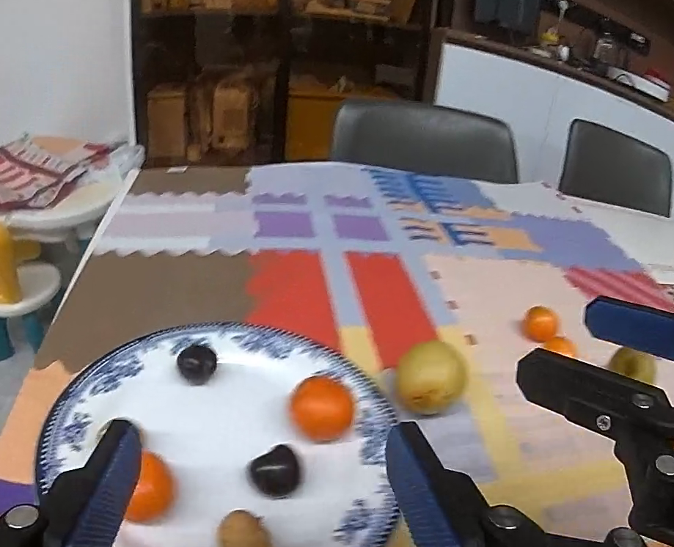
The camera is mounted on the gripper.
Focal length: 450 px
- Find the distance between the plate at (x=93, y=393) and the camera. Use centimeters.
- Around 25 cm
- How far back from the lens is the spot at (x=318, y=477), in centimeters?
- Around 23 cm
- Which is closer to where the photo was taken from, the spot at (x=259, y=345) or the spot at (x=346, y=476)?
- The spot at (x=346, y=476)
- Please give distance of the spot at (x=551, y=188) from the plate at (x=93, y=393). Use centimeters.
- Around 81 cm
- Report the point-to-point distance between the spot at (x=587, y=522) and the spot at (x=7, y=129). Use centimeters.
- Around 187 cm
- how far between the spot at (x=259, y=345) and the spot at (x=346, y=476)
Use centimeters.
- Around 12 cm
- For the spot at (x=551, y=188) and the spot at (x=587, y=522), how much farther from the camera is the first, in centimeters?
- Around 55 cm
